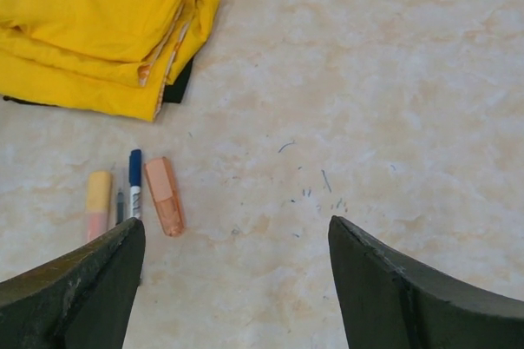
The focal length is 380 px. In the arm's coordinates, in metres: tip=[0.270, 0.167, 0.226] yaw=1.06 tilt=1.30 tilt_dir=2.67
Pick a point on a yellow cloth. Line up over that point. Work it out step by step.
Yellow cloth: at (94, 31)
Spot straight below the gripper: (272, 291)
Gap right in the image ~ -0.193 m
Gap up in the image ~ 0.285 m
Image right, in the arm's axes = (cos(yaw), sin(yaw)) = (cos(1.06), sin(1.06)) = (0.489, 0.872)
Image up, in the arm's axes = (-sin(yaw), cos(yaw)) = (-0.872, 0.489)
Move = gap right * image right + gap up * image up = -0.193 * (0.489, 0.872) + 0.285 * (-0.872, 0.489) = (-0.343, -0.029) m
New position = tip + move = (0.270, 0.167) + (-0.343, -0.029) = (-0.073, 0.138) m
Distance to move = sqrt((-0.343)**2 + (-0.029)**2) = 0.344 m
Already lined up (within 0.02 m)? 0.344 >= 0.02, so no
